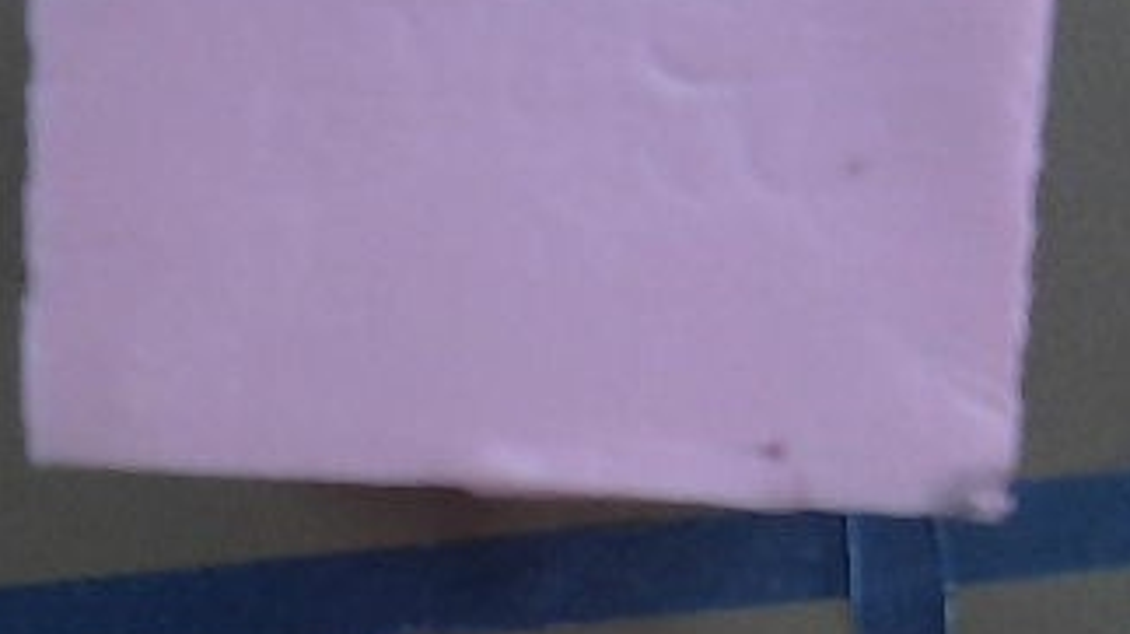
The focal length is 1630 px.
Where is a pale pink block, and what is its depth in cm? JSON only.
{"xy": [537, 92], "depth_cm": 9.9}
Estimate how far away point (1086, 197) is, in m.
0.159
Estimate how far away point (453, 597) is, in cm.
16.2
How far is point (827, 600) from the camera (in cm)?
16.3
